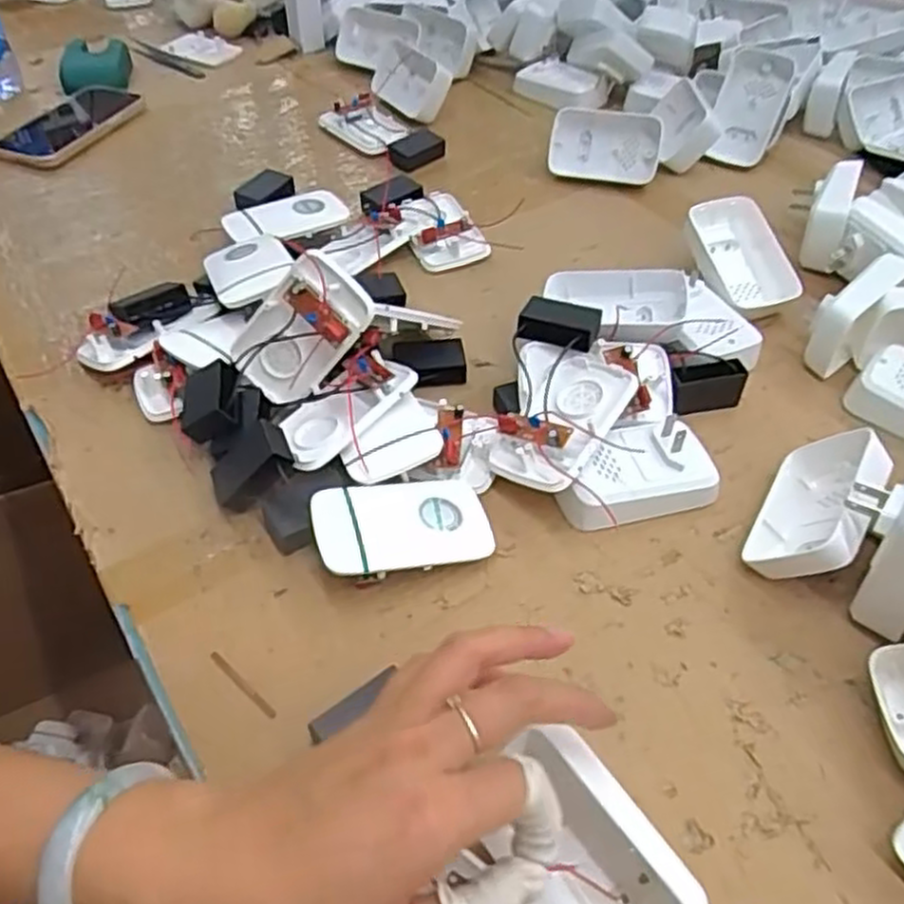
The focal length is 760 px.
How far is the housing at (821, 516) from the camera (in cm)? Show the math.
Edges: (855, 429), (786, 579)
Physical span ~ 9.1 cm
Span in pixels = sqrt((855 - 786)**2 + (579 - 429)**2) = 165 px
Depth = focal length * physical span / span in pixels = 760 * 9.1 / 165 = 41.9 cm
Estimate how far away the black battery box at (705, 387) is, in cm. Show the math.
Edges: (672, 386), (748, 375)
Physical span ~ 5.0 cm
Span in pixels = sqrt((748 - 672)**2 + (386 - 375)**2) = 77 px
Depth = focal length * physical span / span in pixels = 760 * 5.0 / 77 = 49.4 cm
